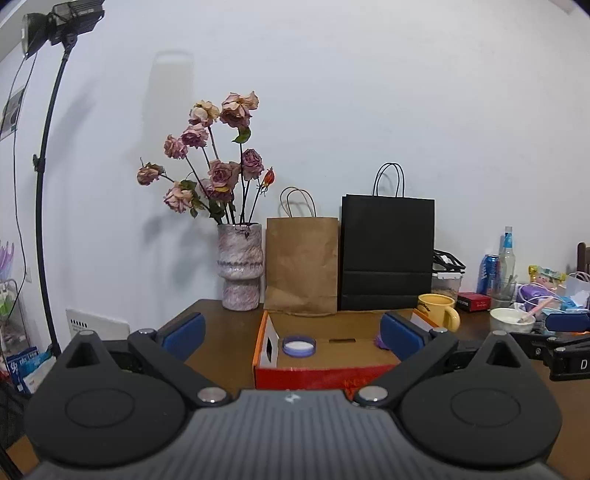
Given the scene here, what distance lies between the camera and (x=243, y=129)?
0.539 m

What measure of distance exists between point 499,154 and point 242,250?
0.915 metres

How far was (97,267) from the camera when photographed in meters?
0.892

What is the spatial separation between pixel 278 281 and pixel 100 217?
2.440 feet

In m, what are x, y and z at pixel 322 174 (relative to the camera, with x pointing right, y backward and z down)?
(0.085, -0.789, -0.210)

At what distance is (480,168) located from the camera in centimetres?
73.8

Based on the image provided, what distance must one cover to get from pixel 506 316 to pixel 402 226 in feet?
1.189

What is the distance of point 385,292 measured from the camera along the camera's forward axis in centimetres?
68.9

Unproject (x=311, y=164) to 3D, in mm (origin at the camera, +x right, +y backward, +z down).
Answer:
(53, -789, -241)

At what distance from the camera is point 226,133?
2.621 ft

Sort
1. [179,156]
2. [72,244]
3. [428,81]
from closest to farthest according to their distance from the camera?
[179,156] → [428,81] → [72,244]

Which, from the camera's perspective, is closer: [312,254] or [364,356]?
[364,356]

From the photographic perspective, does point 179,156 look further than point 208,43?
No

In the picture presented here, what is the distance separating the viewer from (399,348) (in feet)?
0.362

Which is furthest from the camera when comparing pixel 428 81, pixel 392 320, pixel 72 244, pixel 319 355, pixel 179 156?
pixel 72 244

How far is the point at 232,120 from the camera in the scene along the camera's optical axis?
0.499 meters

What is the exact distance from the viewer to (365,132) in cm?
76.4

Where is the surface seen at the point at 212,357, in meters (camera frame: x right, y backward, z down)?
(-0.151, -0.466, 0.206)

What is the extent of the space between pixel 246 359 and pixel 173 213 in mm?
576

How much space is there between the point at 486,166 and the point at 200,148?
951 millimetres

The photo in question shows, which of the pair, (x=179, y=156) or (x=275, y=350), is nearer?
(x=275, y=350)

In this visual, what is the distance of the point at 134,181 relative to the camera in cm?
84.1

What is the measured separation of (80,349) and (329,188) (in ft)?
2.533
